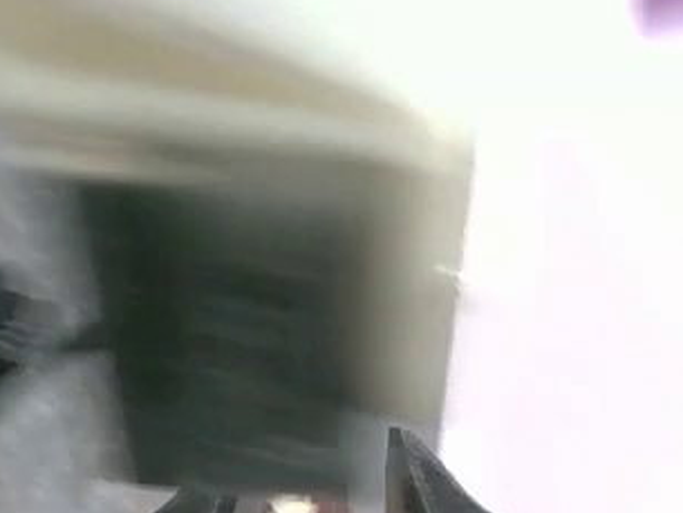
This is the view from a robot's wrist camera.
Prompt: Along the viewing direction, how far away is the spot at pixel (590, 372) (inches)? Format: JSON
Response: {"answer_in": 28.0}

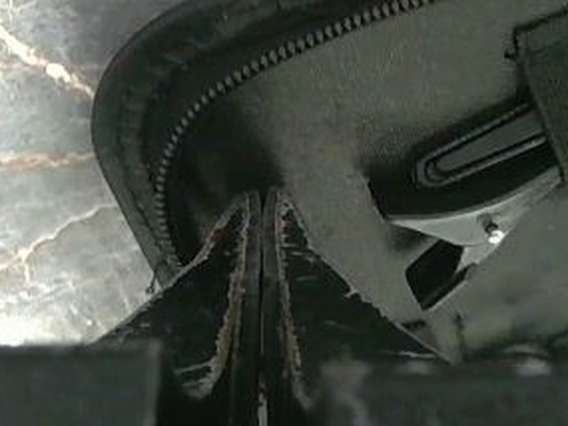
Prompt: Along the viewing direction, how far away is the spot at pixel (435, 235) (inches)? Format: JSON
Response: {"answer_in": 6.1}

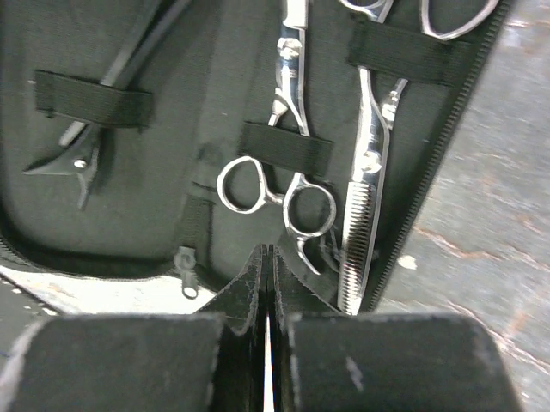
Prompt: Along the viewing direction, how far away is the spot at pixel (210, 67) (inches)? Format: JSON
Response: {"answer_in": 6.1}

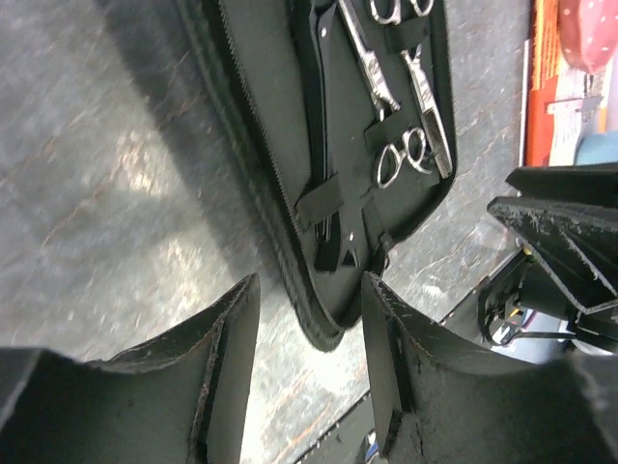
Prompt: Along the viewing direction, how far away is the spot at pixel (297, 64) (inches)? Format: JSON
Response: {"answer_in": 7.4}

